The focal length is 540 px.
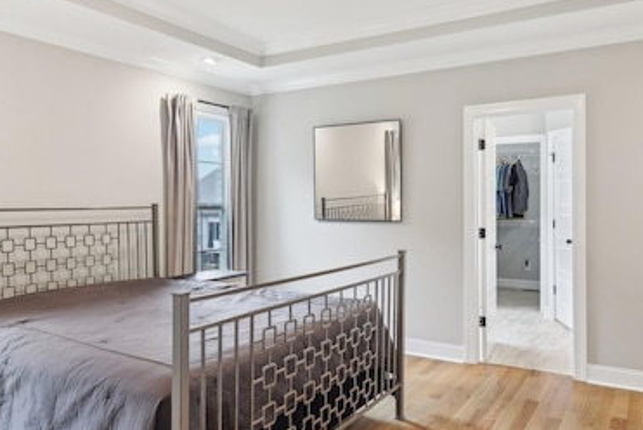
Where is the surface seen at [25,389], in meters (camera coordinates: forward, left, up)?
(2.08, 1.18, -0.69)

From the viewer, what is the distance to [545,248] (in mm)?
6189

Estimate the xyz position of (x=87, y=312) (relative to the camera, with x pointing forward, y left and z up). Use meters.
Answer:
(2.86, 1.28, -0.53)

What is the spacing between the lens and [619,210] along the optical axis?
388 cm

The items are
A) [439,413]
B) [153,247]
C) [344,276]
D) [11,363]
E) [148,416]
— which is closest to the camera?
[148,416]

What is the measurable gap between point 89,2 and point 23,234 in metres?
1.56

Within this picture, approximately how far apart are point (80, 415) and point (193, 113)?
128 inches

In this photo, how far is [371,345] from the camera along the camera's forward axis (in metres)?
3.14

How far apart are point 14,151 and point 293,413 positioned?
2.47m

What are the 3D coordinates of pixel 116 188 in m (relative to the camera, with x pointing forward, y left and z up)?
(4.12, 1.61, 0.21)

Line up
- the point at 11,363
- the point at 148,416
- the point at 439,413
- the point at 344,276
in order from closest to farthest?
the point at 148,416 → the point at 11,363 → the point at 439,413 → the point at 344,276

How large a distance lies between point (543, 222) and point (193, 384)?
5.33 metres

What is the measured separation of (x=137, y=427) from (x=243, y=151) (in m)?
3.81

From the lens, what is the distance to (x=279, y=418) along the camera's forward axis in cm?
246

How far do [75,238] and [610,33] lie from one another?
403 cm

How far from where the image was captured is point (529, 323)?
19.6 ft

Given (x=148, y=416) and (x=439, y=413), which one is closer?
(x=148, y=416)

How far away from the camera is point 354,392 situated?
2.96 metres

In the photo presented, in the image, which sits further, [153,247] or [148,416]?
[153,247]

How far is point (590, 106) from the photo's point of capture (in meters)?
3.94

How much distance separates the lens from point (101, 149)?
13.1 ft

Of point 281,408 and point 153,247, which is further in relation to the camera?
point 153,247

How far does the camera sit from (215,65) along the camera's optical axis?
4.56m
